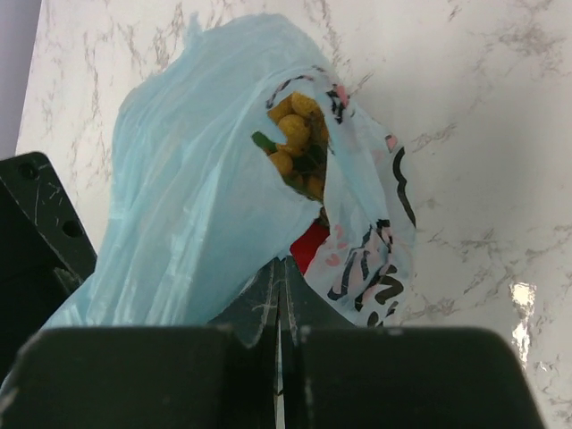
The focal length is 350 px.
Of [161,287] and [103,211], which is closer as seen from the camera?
[161,287]

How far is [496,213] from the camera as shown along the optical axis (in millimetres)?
263

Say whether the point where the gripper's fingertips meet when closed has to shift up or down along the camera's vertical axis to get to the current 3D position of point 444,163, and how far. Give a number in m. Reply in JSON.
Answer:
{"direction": "up", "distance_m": 0.063}

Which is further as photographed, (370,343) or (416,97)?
(416,97)

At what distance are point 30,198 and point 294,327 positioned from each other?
0.482ft

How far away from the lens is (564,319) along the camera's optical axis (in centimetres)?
23.6

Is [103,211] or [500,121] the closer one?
[500,121]

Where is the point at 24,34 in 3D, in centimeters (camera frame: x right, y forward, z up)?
(-54.8, 73.1, 38.2)

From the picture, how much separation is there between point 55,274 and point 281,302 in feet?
0.434

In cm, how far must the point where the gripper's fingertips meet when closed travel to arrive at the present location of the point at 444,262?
18.4

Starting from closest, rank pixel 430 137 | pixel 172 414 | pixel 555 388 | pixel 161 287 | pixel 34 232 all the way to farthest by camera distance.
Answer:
1. pixel 172 414
2. pixel 161 287
3. pixel 34 232
4. pixel 555 388
5. pixel 430 137

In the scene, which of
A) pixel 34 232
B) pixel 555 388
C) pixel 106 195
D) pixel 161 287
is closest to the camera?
pixel 161 287

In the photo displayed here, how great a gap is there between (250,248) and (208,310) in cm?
2.7

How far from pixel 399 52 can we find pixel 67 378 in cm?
34.8

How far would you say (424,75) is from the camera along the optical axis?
0.985 ft

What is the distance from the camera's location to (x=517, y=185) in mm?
257

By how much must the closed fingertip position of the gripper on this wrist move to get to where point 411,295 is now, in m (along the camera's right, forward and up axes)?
(0.107, 0.139, -0.045)

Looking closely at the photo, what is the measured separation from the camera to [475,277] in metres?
0.266

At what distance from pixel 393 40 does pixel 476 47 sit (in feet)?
0.233

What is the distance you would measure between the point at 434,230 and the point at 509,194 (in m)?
0.059

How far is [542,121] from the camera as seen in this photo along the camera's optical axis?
0.253 meters

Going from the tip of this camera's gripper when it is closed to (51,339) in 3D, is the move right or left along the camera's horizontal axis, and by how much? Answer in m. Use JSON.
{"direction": "left", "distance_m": 0.021}

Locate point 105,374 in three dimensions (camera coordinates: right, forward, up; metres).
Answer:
(-0.016, 0.031, -0.014)

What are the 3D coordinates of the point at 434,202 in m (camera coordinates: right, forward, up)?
(0.124, 0.286, 0.011)

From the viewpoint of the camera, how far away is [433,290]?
28.0 centimetres

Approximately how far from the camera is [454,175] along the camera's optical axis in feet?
0.920

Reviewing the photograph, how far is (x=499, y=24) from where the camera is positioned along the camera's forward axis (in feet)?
0.899
